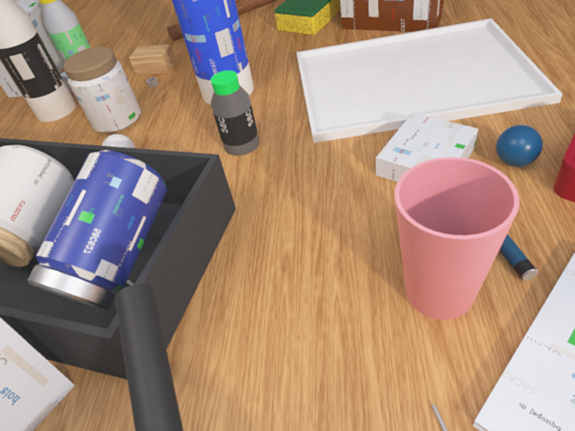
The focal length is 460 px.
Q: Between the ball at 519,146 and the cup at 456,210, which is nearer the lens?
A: cup
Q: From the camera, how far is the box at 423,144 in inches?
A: 19.2
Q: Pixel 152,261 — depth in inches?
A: 14.3
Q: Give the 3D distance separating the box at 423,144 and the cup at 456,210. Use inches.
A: 5.6
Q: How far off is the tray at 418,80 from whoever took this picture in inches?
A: 24.2
